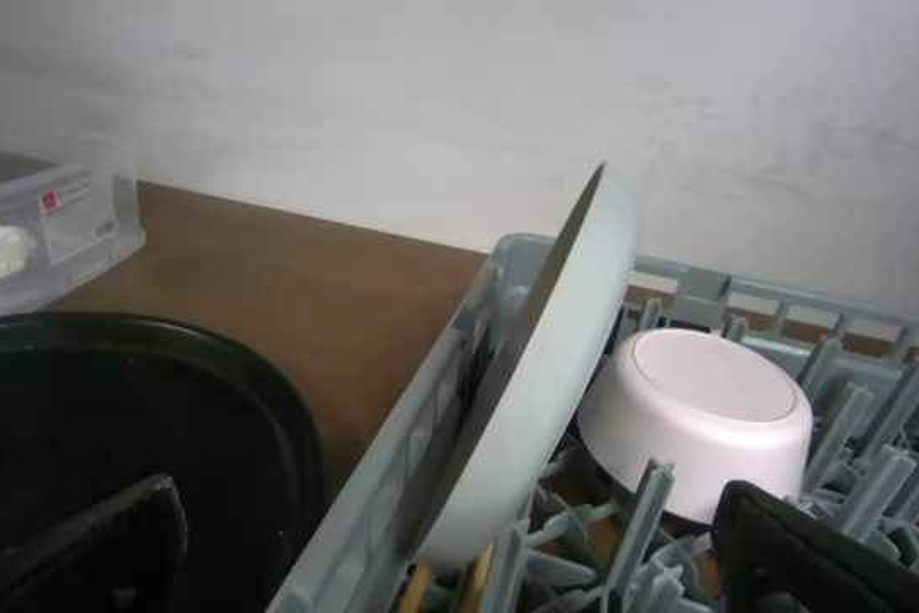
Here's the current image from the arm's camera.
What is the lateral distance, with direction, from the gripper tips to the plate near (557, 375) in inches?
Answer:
About 1.3 inches right, I think.
